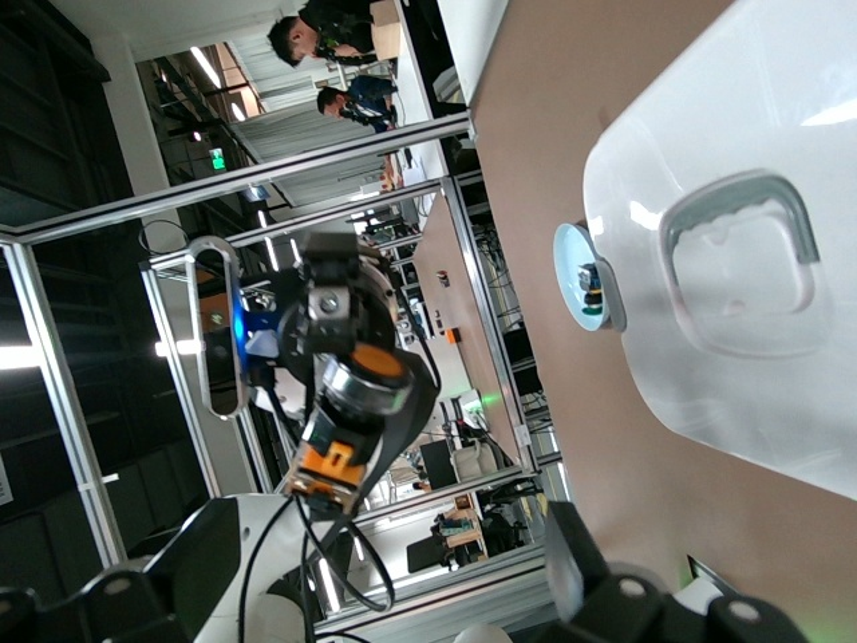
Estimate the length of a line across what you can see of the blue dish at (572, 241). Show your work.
Real size ≈ 18.7 cm
Edge pixels: (566, 224), (591, 330)
Apparent size = √((591 − 566)² + (330 − 224)²) = 109 px
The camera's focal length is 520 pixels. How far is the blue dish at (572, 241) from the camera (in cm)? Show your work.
Depth = focal length × real size ÷ apparent size = 520 × 18.7 ÷ 109 = 89.2 cm
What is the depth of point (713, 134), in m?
0.267
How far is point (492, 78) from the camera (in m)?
1.085
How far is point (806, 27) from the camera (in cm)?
20.0
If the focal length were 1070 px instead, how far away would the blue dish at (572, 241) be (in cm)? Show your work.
Depth = focal length × real size ÷ apparent size = 1070 × 18.7 ÷ 109 = 183.6 cm
